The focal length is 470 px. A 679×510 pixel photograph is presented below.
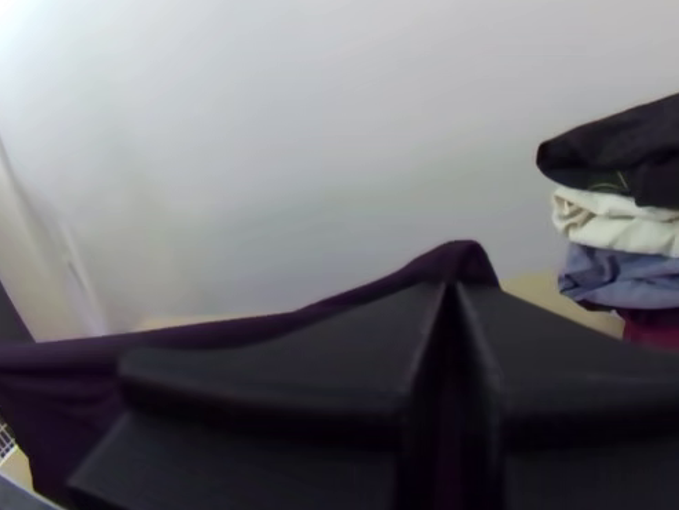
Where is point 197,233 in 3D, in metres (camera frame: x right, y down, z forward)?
(-0.268, -0.031, 0.865)

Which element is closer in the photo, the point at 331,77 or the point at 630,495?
the point at 630,495

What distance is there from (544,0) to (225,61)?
46.7 cm

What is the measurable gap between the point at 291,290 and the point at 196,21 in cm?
47.2

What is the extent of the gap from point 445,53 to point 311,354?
1.833 ft

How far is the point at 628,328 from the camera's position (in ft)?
1.085

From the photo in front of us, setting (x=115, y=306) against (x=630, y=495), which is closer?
(x=630, y=495)

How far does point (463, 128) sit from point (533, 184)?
0.118 meters

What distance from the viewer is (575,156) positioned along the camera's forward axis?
317mm

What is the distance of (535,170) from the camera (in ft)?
1.840

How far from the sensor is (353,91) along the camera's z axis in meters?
0.609

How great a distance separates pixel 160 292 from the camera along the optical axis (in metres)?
1.008

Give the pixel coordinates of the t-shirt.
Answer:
(249, 330)

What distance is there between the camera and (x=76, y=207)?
1000mm

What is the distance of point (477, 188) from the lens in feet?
1.987

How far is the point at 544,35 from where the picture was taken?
0.473m

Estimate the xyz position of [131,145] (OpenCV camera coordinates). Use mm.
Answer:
(-407, -185, 829)

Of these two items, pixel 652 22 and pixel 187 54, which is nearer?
pixel 652 22
